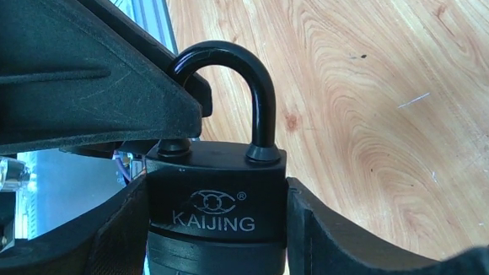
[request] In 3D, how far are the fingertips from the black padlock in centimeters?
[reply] around 2.3 centimeters
